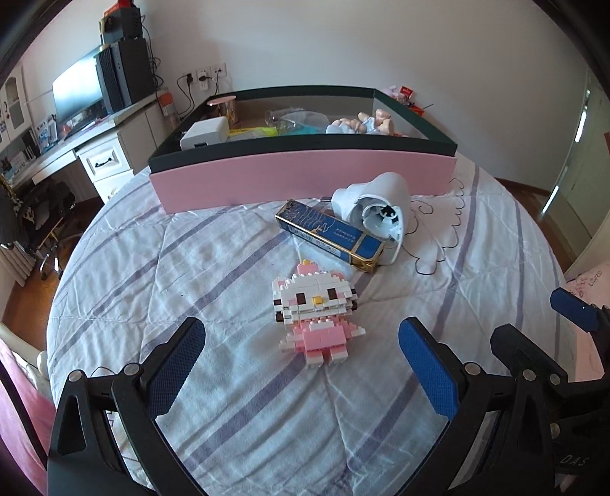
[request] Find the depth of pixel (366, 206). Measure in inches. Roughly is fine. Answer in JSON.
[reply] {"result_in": 6}
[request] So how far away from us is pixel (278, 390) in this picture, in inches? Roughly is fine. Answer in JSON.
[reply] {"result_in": 4}
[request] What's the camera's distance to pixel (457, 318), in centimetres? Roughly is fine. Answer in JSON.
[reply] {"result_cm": 12}
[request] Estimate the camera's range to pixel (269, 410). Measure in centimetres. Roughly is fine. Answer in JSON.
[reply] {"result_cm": 9}
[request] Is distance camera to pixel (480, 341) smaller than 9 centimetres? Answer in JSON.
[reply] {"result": false}
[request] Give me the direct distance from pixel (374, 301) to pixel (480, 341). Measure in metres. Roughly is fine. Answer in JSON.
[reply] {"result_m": 0.08}
